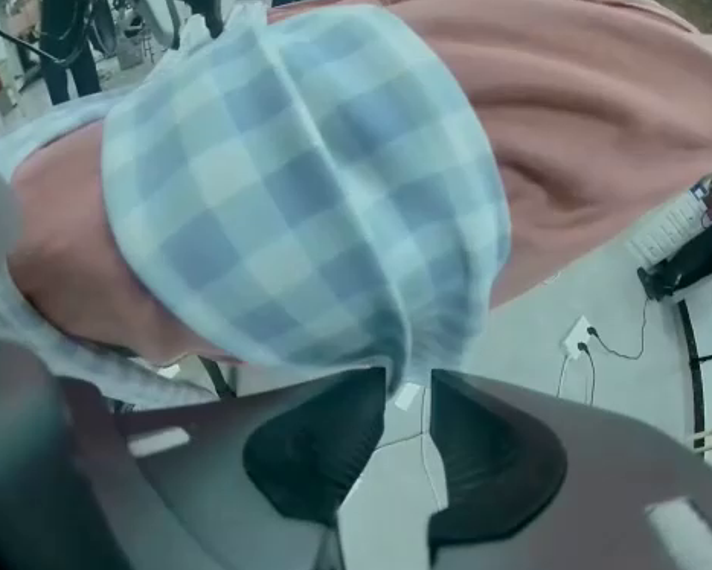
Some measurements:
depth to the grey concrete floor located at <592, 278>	84.5 cm
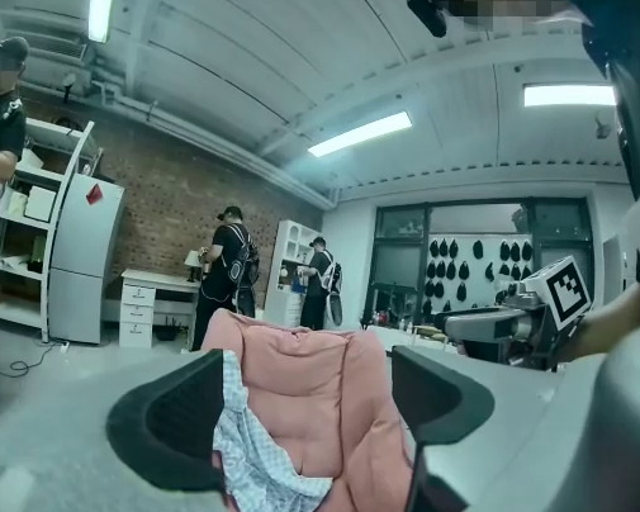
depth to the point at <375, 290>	330.9 cm
